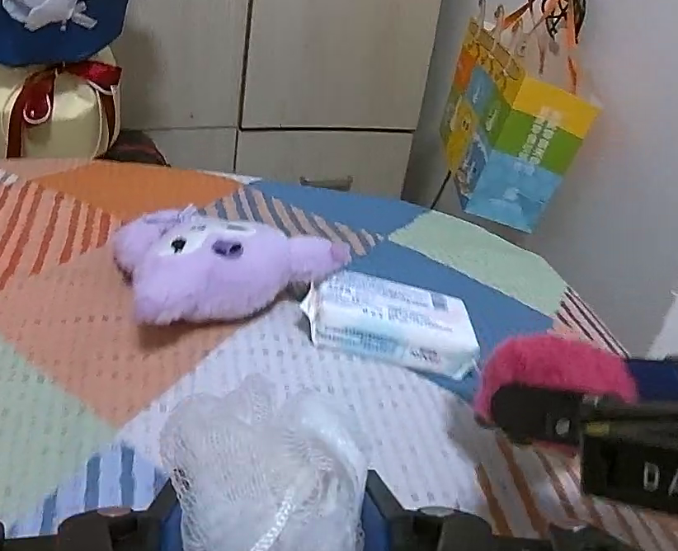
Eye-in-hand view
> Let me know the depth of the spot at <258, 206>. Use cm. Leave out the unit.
43.6
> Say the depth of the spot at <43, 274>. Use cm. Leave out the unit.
30.5
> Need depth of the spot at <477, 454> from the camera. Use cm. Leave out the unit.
25.3
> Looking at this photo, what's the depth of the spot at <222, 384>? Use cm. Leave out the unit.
25.5
